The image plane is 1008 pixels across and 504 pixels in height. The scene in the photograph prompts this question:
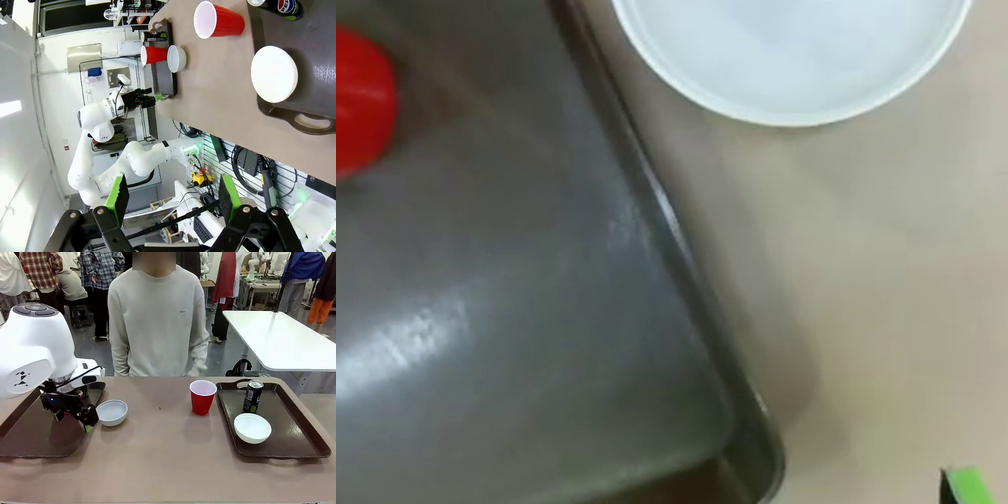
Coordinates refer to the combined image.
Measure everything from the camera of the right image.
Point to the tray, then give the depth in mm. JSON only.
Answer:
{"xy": [512, 400], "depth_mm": 257}

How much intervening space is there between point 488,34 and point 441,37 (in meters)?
0.02

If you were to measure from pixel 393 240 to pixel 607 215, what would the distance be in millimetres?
89

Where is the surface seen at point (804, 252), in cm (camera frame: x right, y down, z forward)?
(4.7, 0.0, 23.1)

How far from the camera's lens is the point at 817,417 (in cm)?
24.3

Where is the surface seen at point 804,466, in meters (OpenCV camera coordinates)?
(0.051, 0.085, 0.248)

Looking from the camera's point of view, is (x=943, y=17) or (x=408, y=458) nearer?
(x=943, y=17)

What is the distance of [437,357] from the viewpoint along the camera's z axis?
25.6 centimetres

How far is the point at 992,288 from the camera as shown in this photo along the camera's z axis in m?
0.23

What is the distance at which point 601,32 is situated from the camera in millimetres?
226

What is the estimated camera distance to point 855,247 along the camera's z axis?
22.8 centimetres

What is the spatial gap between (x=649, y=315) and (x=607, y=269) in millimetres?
23

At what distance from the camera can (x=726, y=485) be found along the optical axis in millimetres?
255

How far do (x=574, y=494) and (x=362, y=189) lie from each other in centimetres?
15.3

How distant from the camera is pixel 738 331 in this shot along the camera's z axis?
0.24 m

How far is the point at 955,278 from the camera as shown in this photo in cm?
22.6
